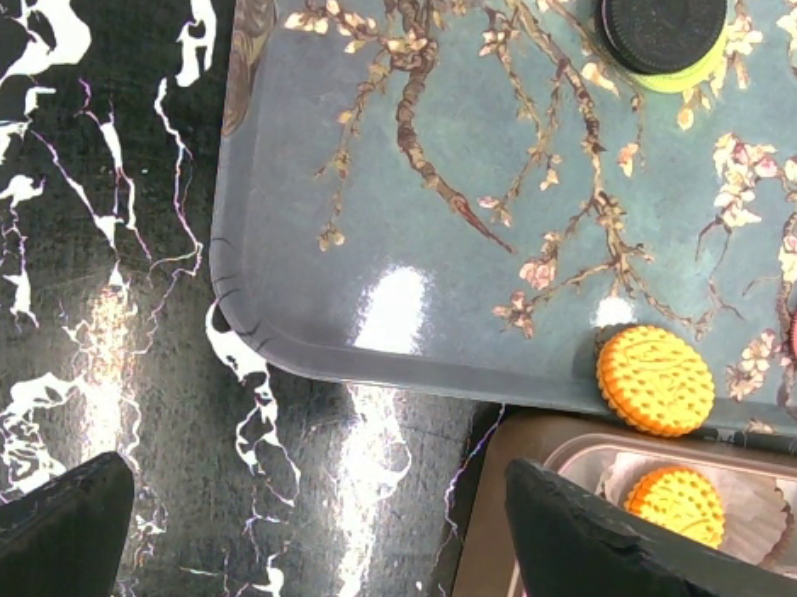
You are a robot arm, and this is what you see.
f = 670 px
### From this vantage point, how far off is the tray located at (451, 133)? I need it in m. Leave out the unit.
0.258

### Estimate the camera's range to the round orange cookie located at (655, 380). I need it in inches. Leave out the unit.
10.2

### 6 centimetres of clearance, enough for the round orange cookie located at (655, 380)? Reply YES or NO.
YES

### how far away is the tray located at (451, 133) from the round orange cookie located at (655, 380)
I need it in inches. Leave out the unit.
4.9

